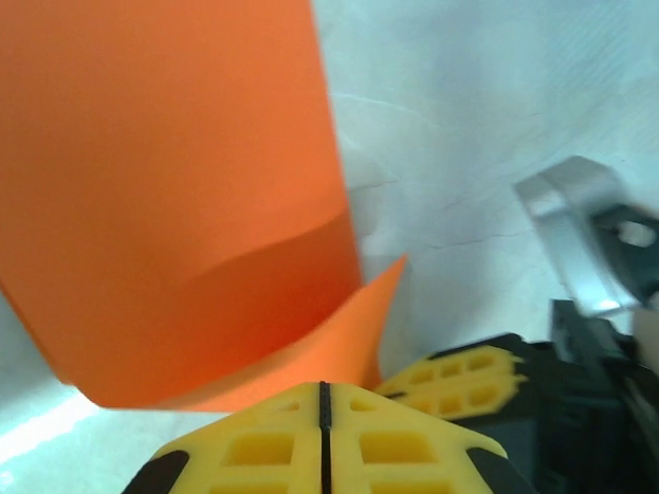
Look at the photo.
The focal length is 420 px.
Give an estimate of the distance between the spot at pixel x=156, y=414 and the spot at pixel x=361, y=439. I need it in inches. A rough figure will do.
3 inches

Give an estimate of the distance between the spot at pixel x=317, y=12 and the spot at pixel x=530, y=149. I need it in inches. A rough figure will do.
6 inches

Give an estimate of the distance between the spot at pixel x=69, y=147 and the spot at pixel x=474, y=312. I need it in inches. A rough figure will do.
8 inches

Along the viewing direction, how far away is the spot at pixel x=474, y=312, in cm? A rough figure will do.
22 centimetres

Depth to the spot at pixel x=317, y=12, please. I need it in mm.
121 millimetres

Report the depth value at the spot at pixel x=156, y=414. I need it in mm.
112 millimetres

